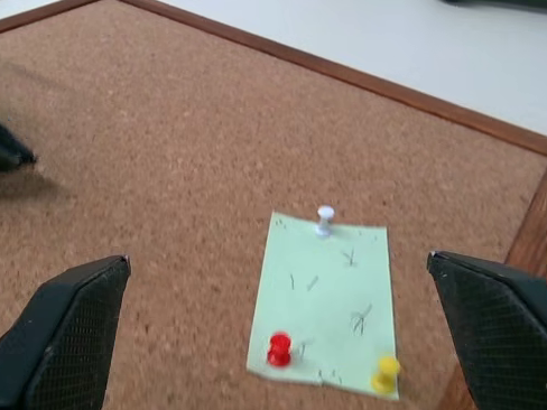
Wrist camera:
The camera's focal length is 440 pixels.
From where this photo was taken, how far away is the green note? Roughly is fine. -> Depth: 17 cm.
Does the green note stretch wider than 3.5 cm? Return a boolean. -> True
